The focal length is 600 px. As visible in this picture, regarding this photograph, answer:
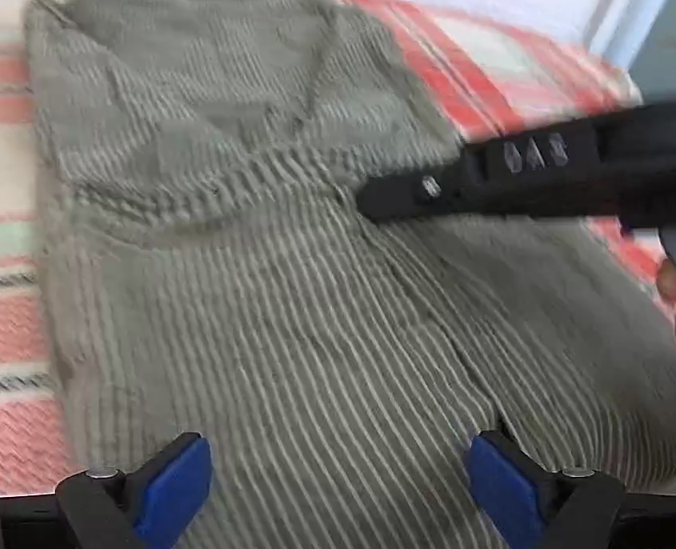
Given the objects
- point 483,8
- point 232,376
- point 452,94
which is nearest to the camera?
point 232,376

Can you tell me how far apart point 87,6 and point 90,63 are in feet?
0.32

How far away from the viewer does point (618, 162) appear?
0.462ft

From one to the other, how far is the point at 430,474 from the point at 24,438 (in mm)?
127

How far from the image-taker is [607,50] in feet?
2.57

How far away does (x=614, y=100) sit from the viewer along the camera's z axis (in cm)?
57.9

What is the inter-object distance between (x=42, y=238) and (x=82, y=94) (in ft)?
0.28

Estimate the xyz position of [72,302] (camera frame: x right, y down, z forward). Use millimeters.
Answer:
(-85, 8, 178)

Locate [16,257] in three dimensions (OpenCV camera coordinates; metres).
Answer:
(-0.132, -0.008, 0.223)

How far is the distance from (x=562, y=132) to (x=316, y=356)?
0.320 feet

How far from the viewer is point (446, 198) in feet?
0.65

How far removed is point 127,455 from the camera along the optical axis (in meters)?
0.13

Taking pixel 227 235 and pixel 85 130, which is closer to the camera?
pixel 227 235

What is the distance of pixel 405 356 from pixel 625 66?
818 mm

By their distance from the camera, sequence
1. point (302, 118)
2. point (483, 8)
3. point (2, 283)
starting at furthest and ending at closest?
point (483, 8)
point (302, 118)
point (2, 283)

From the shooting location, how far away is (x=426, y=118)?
34.7cm

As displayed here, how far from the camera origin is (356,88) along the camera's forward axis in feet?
1.16

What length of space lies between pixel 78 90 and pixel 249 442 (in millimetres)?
207

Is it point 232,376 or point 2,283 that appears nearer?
point 232,376

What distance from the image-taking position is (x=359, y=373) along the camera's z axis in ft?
0.56

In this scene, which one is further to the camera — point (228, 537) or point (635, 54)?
point (635, 54)

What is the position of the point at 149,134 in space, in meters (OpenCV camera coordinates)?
(-0.086, -0.064, 0.259)

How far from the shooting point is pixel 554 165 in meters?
0.15
